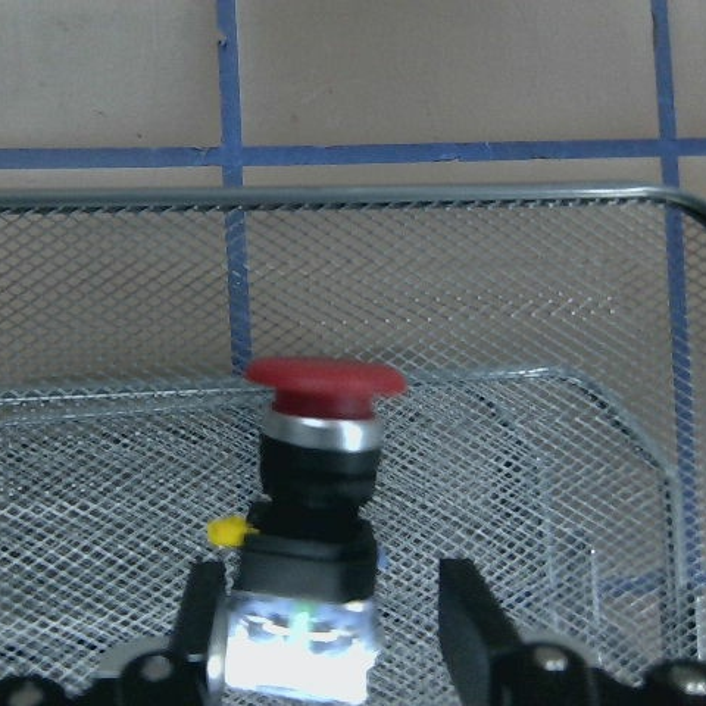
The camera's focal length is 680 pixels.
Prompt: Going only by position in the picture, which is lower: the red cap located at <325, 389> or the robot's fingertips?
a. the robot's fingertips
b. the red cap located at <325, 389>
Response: a. the robot's fingertips

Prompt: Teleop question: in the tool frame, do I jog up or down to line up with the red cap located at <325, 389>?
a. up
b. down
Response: a. up

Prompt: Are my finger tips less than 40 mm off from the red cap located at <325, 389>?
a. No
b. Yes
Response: a. No

